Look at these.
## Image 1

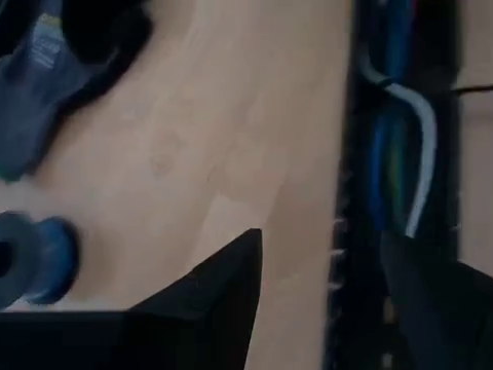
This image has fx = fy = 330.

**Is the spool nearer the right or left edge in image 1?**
left

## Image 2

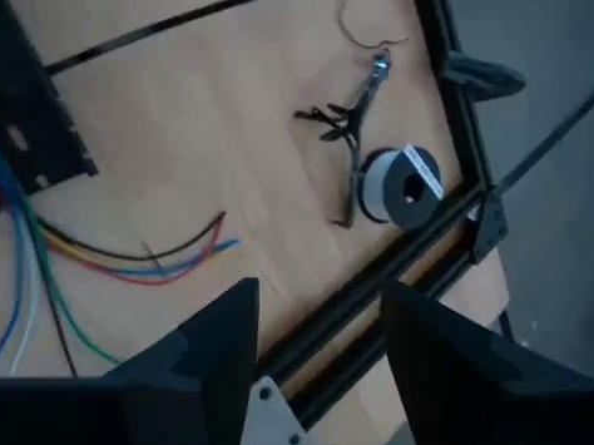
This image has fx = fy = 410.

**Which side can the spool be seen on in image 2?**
right

